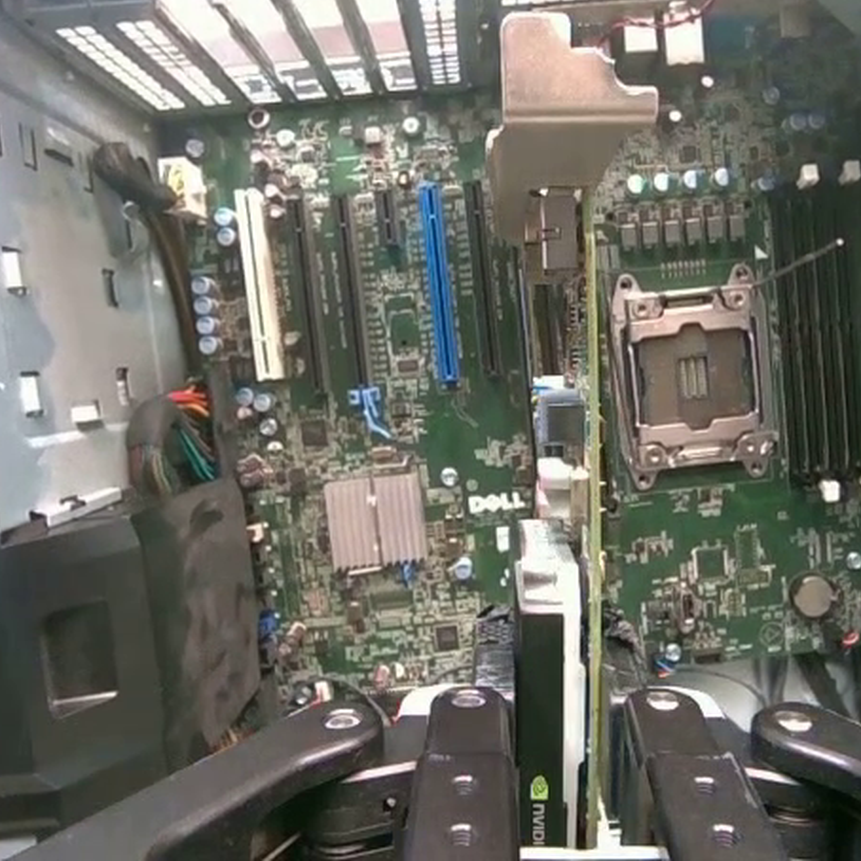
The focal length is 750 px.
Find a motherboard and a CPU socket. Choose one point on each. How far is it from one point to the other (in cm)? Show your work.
Motherboard: pixel (401, 372), depth: about 35.2 cm
CPU socket: pixel (693, 357), depth: about 35.6 cm
Difference in the image plane: about 13.9 cm
Depth difference = 35.6 - 35.2 = 0.4 cm
Straight-line distance = sqrt(difference in the image plane^2 + depth difference^2) = sqrt(13.9^2 + 0.4^2) = 13.9 cm
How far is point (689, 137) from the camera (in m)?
0.350
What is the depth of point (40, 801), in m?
0.218
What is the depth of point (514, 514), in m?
0.360
